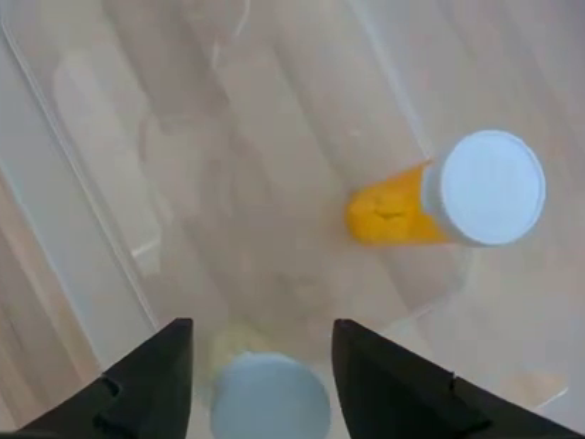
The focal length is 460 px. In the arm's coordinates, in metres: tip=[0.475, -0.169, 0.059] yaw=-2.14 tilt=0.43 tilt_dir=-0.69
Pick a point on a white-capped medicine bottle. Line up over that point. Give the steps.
White-capped medicine bottle: pixel (268, 411)
Where the gripper would land: (246, 320)
Gap right in the image ~ -0.003 m
Gap up in the image ~ -0.012 m
Image right, in the arm's axes = (cos(yaw), sin(yaw)) = (cos(-2.14), sin(-2.14)) = (-0.539, -0.842)
Image up, in the arm's axes = (-sin(yaw), cos(yaw)) = (0.842, -0.539)
Move = gap right * image right + gap up * image up = -0.003 * (-0.539, -0.842) + (-0.012) * (0.842, -0.539) = (-0.008, 0.009) m
New position = tip + move = (0.475, -0.169) + (-0.008, 0.009) = (0.467, -0.160) m
Distance to move = sqrt((-0.008)**2 + 0.009**2) = 0.012 m
Lined up already (within 0.02 m)? 0.012 < 0.02, so yes
